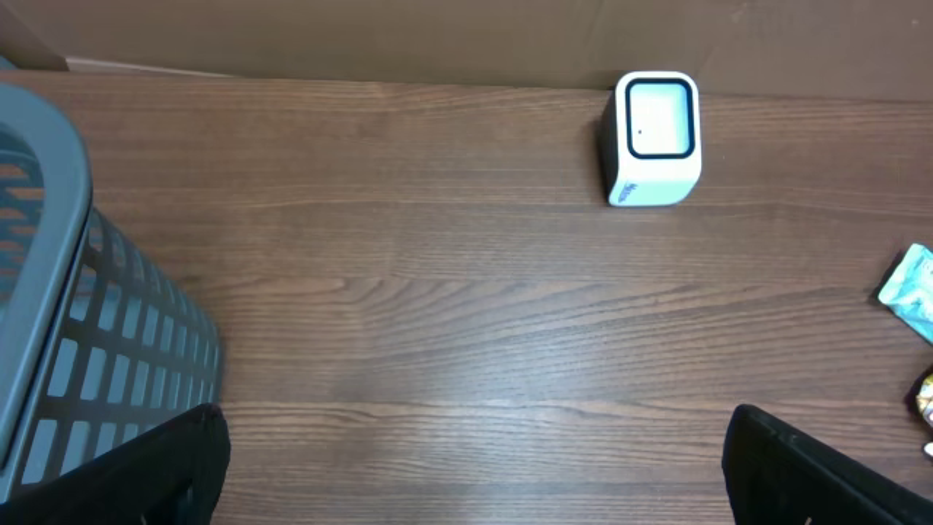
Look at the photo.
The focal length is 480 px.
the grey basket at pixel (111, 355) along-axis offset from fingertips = 5.5 inches.
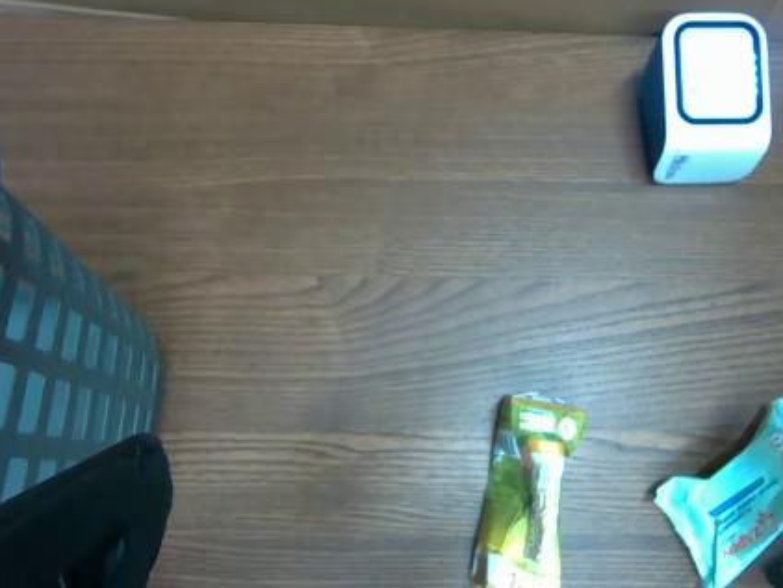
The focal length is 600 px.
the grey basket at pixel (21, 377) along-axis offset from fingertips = 5.4 inches.
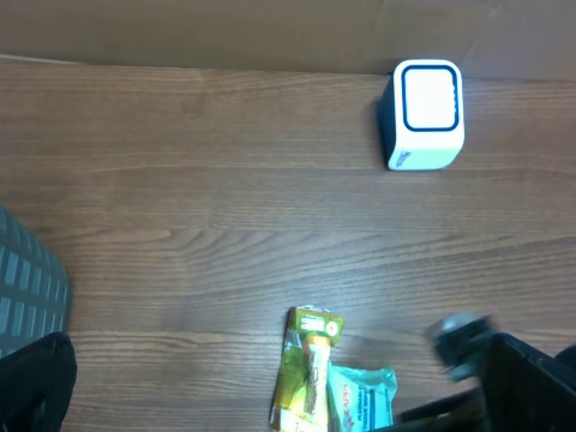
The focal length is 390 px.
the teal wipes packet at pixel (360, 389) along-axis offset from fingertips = 8.5 inches.
